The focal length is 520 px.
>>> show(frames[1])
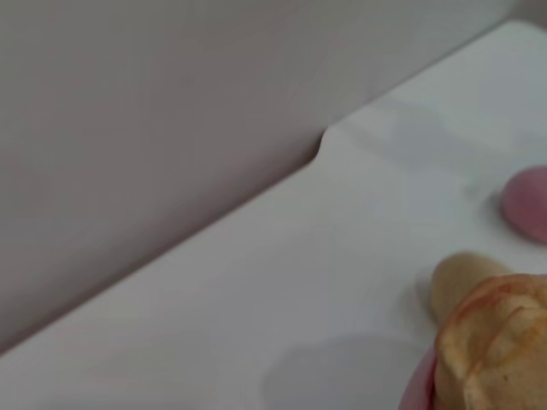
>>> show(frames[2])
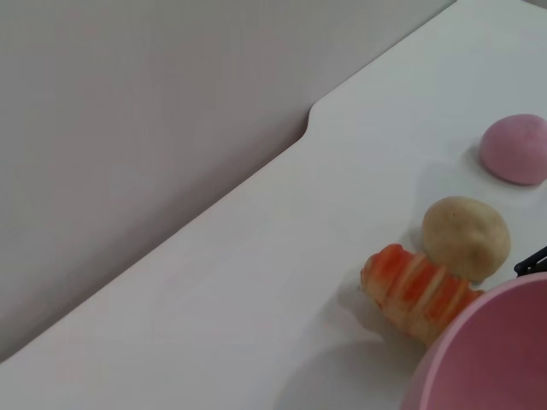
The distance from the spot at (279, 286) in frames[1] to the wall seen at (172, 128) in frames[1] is 13.3 cm.
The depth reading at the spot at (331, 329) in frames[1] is 35.2 cm.
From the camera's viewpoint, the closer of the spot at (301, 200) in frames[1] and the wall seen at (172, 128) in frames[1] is the wall seen at (172, 128) in frames[1].
